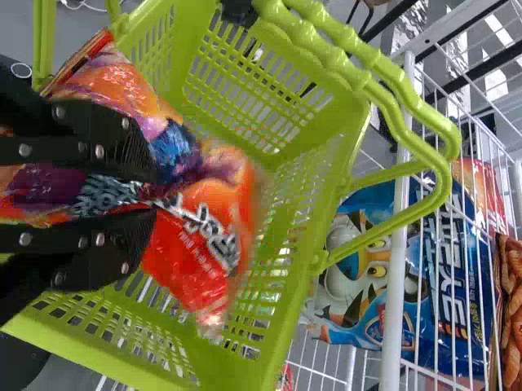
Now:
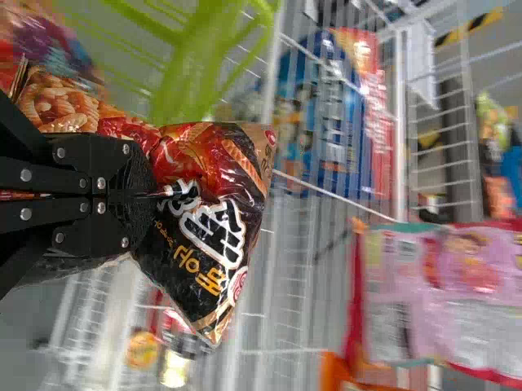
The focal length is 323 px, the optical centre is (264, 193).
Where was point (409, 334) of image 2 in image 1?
out of view
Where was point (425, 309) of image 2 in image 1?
out of view
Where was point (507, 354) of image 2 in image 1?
out of view
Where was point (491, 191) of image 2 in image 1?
out of view
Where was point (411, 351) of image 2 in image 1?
out of view
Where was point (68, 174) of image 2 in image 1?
on the gripper
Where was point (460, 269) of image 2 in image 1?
out of view
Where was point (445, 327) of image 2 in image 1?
out of view
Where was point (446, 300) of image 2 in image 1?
out of view
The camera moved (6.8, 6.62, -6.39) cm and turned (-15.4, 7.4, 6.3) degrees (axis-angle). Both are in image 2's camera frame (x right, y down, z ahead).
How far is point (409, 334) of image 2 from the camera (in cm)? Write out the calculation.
Match in image 1: out of view, so can't triangulate
Estimated depth ≈ 28.5 cm
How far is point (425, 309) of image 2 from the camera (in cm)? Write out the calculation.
Match in image 1: out of view, so can't triangulate
Estimated depth ≈ 28.8 cm
